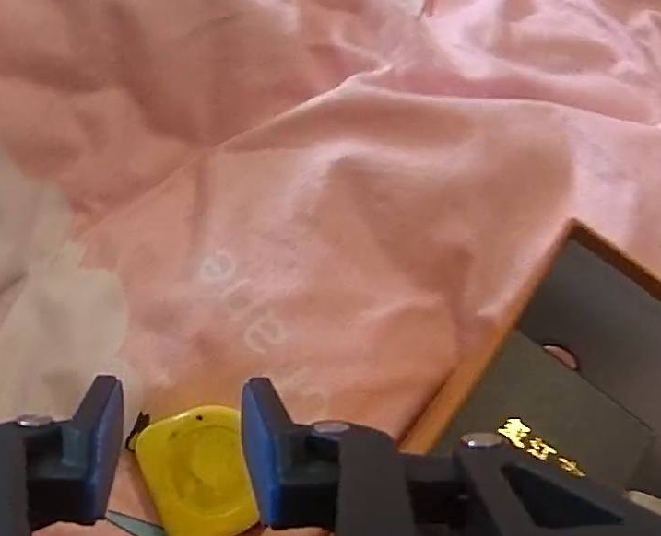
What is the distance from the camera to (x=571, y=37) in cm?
42.0

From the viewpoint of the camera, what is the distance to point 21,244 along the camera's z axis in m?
0.287

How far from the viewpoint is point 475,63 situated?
0.380 m

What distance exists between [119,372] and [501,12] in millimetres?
318

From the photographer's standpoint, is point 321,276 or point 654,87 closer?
point 321,276

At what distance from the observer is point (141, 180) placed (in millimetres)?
325

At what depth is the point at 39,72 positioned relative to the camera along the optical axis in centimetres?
29.3

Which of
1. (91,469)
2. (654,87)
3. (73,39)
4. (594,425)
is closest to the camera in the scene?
(91,469)

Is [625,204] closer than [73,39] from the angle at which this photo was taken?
No

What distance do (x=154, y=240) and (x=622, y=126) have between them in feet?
0.841

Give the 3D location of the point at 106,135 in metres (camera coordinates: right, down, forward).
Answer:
(-0.107, -0.064, 0.318)

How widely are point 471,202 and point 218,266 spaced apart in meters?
0.123

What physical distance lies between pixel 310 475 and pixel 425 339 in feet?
0.712

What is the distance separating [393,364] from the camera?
298mm

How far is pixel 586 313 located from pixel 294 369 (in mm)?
119

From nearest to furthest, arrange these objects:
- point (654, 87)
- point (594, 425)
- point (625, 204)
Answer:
point (594, 425)
point (625, 204)
point (654, 87)

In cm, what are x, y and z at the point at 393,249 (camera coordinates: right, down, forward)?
(2.9, -0.8, 31.3)

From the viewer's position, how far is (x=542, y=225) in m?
0.330

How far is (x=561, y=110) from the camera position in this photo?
36.1 centimetres

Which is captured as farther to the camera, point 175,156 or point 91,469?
point 175,156

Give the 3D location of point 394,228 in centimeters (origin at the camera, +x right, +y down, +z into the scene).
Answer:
(2.9, -1.7, 31.4)

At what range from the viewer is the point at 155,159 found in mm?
330
